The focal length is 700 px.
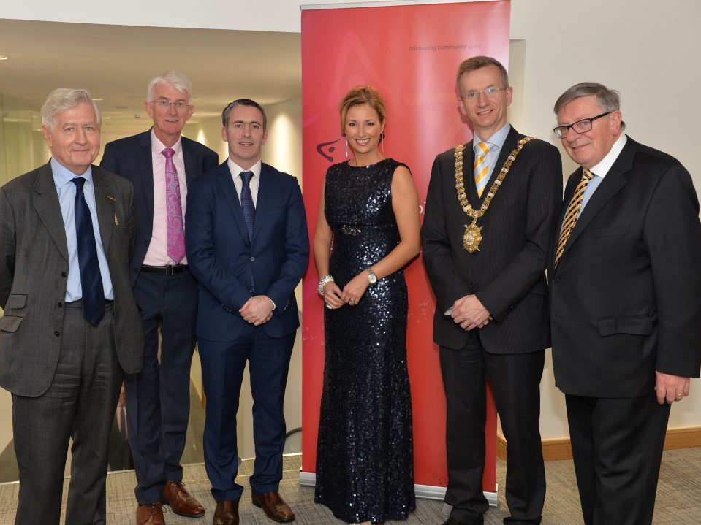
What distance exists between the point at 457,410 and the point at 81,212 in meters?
1.77

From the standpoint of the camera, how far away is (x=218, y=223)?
3.07m

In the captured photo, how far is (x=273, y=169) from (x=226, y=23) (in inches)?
44.3

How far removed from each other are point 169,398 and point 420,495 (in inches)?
53.3

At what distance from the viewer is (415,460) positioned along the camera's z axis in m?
3.53

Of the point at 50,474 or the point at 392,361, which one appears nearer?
the point at 50,474

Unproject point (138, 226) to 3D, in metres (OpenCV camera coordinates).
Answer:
(-0.94, -0.16, 3.06)

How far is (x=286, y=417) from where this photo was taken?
662cm

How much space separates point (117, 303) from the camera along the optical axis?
257 cm

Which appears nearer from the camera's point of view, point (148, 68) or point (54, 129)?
point (54, 129)

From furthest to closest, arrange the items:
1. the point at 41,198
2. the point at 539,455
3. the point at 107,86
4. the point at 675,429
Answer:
the point at 107,86
the point at 675,429
the point at 539,455
the point at 41,198

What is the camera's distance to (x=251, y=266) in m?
3.08

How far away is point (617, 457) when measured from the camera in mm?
2454

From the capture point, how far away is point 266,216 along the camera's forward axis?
310 cm

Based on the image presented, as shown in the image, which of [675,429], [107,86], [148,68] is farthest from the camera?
[107,86]

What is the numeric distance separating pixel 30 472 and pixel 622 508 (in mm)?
2111

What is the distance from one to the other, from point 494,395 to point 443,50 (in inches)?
63.9

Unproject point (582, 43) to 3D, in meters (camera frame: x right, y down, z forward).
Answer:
(1.32, -1.24, 3.96)

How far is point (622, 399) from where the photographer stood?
2.43m

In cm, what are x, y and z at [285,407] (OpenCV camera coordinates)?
(-63, 141, 674)

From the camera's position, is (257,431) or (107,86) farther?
(107,86)

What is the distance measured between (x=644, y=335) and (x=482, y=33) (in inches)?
64.4

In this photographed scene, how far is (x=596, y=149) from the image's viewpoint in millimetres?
2477
